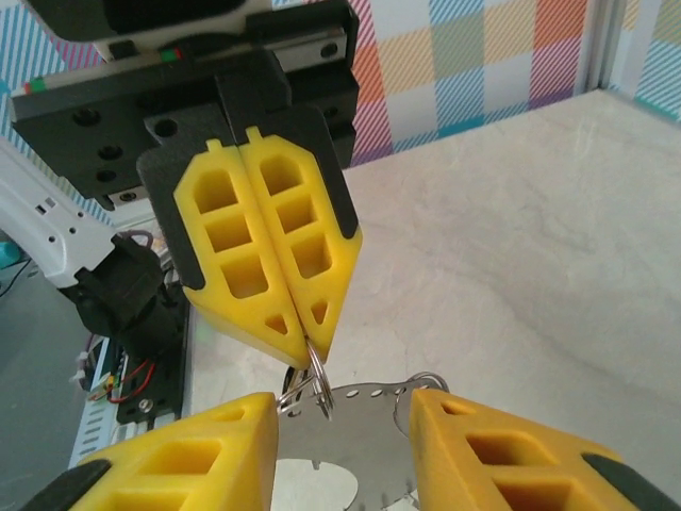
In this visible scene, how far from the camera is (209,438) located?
7.2 centimetres

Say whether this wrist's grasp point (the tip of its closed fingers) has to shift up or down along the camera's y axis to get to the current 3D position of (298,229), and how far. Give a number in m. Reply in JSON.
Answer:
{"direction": "up", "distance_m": 0.043}

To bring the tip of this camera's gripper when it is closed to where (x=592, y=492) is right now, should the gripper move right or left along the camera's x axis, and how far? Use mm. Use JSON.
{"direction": "right", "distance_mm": 33}

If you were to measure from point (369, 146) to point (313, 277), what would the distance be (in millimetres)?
671

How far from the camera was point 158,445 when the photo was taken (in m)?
0.07

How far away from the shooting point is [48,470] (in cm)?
42.2

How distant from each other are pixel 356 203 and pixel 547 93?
43.8cm

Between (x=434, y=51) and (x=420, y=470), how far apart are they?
0.71 metres

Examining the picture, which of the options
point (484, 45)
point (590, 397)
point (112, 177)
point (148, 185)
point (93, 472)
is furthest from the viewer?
point (484, 45)

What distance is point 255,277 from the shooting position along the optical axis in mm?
116

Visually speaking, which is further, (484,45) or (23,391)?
(484,45)

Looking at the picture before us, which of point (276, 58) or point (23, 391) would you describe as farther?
point (23, 391)

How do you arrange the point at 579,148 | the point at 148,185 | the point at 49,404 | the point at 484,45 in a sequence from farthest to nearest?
the point at 484,45
the point at 579,148
the point at 49,404
the point at 148,185

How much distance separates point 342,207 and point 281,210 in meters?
0.02

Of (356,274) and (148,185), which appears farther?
(356,274)

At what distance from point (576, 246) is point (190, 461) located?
0.50 m

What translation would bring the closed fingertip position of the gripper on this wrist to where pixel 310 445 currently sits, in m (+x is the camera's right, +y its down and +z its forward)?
(-0.009, 0.023, 0.036)

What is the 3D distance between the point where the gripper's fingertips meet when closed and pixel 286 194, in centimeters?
5.8

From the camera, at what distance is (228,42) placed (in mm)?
126

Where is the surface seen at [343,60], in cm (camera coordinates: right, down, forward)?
(0.3, -6.8, 14.4)

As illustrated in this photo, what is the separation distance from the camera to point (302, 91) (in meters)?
0.14

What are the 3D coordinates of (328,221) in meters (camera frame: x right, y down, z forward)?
(-0.002, -0.010, 0.115)

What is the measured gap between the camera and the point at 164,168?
10.7 cm

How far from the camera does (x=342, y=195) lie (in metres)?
0.12

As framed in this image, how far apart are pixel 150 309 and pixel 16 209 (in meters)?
0.15

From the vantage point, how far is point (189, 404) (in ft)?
1.44

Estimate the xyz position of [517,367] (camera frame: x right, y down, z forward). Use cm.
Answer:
(16.9, 10.3, 38.5)
